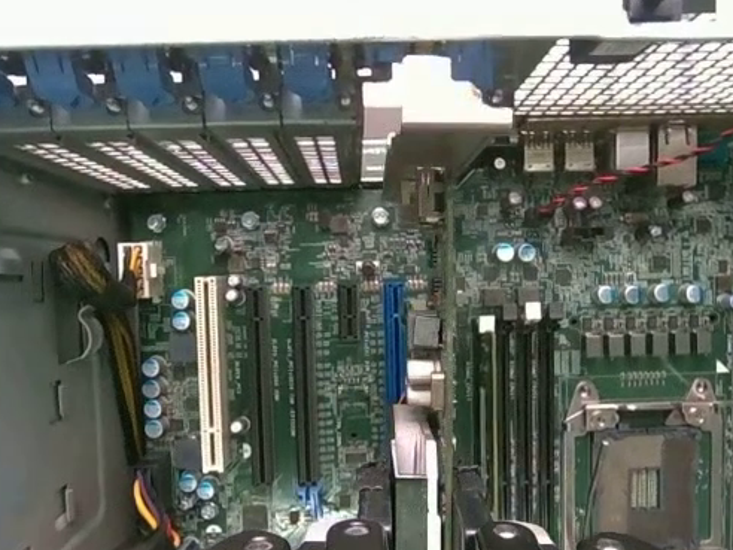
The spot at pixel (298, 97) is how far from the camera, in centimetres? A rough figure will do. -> Somewhere near 16 cm.
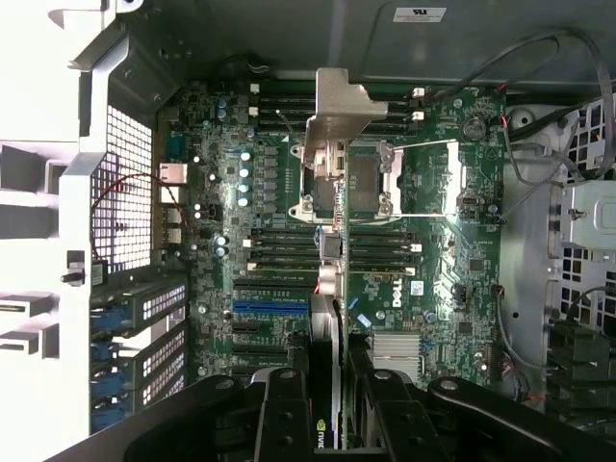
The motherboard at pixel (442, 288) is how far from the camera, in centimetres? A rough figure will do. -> Somewhere near 34 cm.
